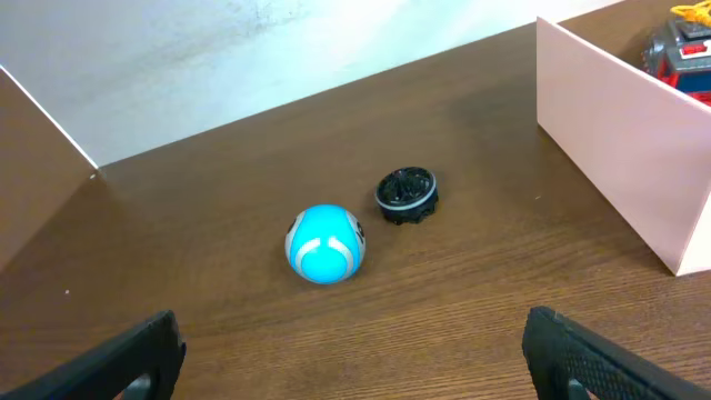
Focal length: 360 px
> From this vantage point, how far off is point x=111, y=288?
I'd say 37.7 cm.
> From this vantage point, how far off is point x=548, y=351?
I'd say 8.4 cm.
> From this vantage point, how far off is point x=109, y=58?
I'd say 55.2 cm.
> From this vantage point, how far off is point x=620, y=266?
I'd say 22.0 cm.
